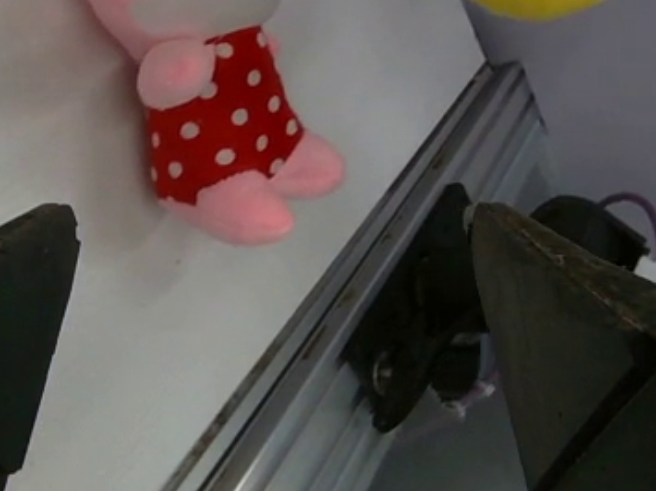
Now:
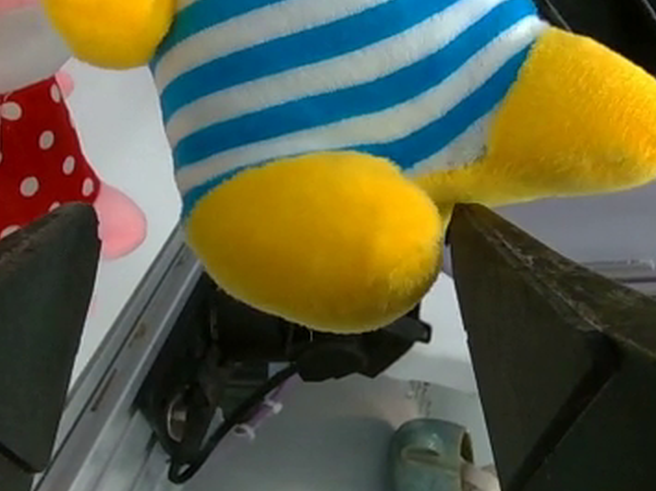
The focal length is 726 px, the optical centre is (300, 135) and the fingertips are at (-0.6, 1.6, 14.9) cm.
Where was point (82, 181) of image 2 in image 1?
[286, 121]
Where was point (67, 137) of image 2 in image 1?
[272, 79]
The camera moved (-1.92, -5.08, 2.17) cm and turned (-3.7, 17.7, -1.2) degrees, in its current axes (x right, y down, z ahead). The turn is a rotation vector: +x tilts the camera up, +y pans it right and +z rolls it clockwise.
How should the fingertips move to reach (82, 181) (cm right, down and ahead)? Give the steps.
Match in image 1: (286, 121)
Lens distortion: small
Corrected for the turn = (286, 121) rotated by (3.7, -17.7, 1.2) degrees = (53, 69)
Disparity in y = 69 − 181 = -112 px
Pixels from centre = 69 − 135 = -66 px
Depth = (focal length × move down − pixels from centre × move ahead) ÷ disparity = (726 × (-5.08) − (-66) × 2.17) ÷ (-112) = (-3688.08 − (-143.22)) ÷ (-112) = -3544.86 ÷ (-112) = 31.7 cm
Right of the camera = (x − centre x) × depth ÷ focal length = (82 − 300) × 31.7 ÷ 726 = -9.5 cm
Down from the camera = (y − centre y) × depth ÷ focal length = (181 − 135) × 31.7 ÷ 726 = 2.0 cm
Offset = (right, down, depth) − fingertips = (-9.5, 2.0, 31.7) − (-0.6, 1.6, 14.9) = (-8.9, 0.4, 16.8) cm
Between the fingers? no
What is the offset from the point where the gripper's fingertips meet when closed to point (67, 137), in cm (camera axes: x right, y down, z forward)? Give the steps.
Match in image 1: (272, 79)
Lens distortion: small
Corrected for the turn = (272, 79) rotated by (3.7, -17.7, 1.2) degrees = (38, 23)
Disparity in y = 23 − 137 = -114 px
Pixels from centre = 23 − 135 = -112 px
Depth = (focal length × move down − pixels from centre × move ahead) ÷ disparity = (726 × (-5.08) − (-112) × 2.17) ÷ (-114) = (-3688.08 − (-243.04)) ÷ (-114) = -3445.04 ÷ (-114) = 30.2 cm
Right of the camera = (x − centre x) × depth ÷ focal length = (67 − 300) × 30.2 ÷ 726 = -9.7 cm
Down from the camera = (y − centre y) × depth ÷ focal length = (137 − 135) × 30.2 ÷ 726 = 0.1 cm
Offset = (right, down, depth) − fingertips = (-9.7, 0.1, 30.2) − (-0.6, 1.6, 14.9) = (-9.1, -1.5, 15.3) cm
Between the fingers? no
